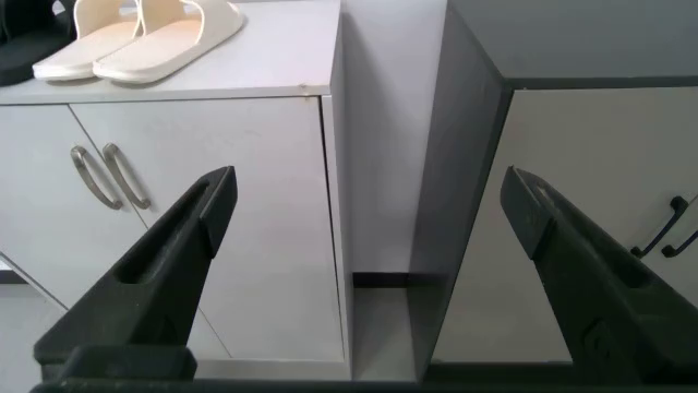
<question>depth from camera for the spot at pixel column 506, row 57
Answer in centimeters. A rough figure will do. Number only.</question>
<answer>38</answer>
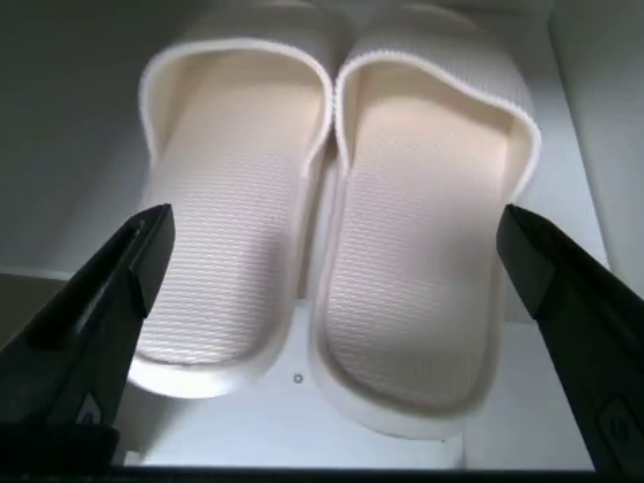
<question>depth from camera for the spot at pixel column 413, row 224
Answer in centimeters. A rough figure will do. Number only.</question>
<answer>18</answer>
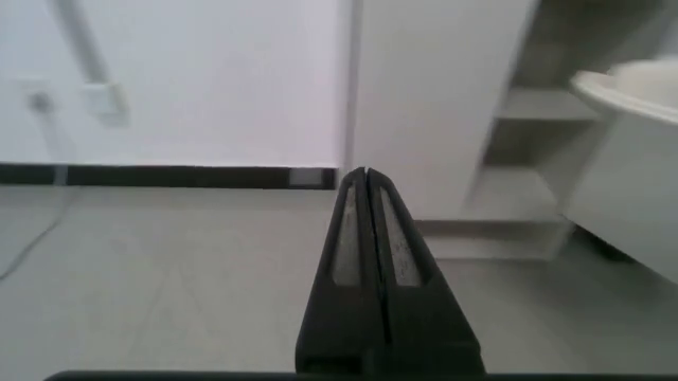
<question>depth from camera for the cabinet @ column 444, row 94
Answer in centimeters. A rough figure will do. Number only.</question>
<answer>57</answer>
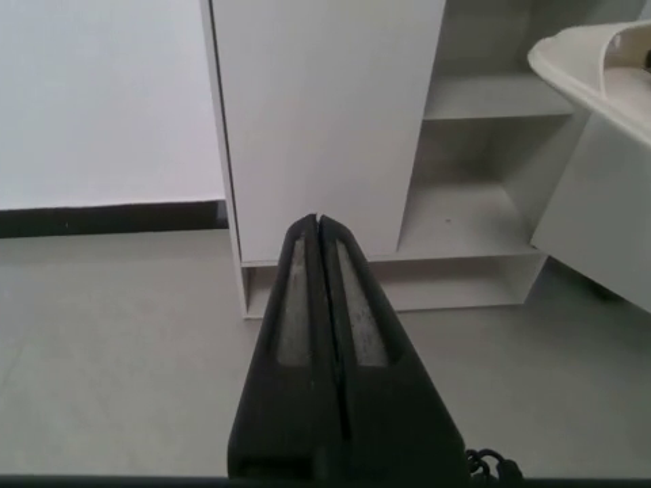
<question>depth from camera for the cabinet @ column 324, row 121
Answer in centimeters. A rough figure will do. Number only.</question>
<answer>56</answer>
